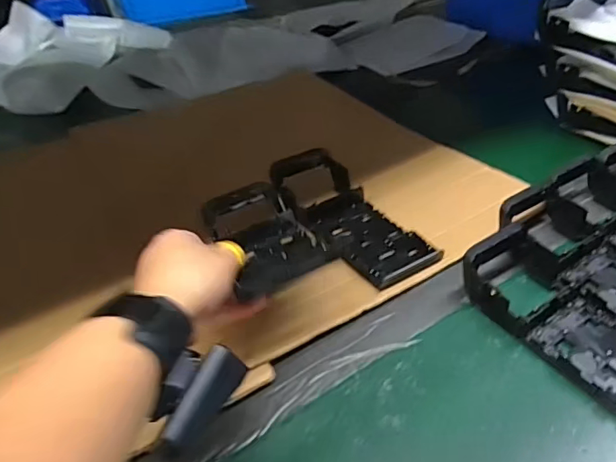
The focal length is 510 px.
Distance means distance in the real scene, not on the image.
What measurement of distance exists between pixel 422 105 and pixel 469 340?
1.953 feet

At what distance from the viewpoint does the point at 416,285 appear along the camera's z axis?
17.91 inches

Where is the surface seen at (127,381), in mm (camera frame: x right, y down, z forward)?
(-90, 78, 277)

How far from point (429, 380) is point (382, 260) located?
0.136m

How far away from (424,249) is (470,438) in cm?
19.9

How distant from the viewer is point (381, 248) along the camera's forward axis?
496 millimetres

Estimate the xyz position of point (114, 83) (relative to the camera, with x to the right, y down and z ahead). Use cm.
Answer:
(-30.4, -23.5, 93.3)

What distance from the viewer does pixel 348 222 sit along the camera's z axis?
54.6 cm

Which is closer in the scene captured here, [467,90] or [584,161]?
[584,161]

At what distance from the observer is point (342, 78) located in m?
0.963

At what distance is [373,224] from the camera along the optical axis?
53.6cm

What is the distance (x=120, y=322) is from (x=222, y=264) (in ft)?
0.286

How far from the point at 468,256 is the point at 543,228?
144 millimetres

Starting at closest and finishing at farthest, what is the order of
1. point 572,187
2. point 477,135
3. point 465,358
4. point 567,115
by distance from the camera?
1. point 465,358
2. point 572,187
3. point 567,115
4. point 477,135

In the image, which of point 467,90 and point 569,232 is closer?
point 569,232

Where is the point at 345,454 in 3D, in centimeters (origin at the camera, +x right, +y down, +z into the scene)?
(2.6, 15.3, 33.9)

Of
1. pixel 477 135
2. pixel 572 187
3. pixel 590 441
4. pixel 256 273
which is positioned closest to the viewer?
pixel 590 441

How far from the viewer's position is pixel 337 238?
51.5 centimetres

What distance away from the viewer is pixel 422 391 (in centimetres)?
36.8

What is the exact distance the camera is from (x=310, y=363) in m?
0.405

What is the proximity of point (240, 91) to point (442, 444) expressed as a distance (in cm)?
58.8

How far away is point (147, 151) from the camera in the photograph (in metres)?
0.686

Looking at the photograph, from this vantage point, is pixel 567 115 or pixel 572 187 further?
pixel 567 115
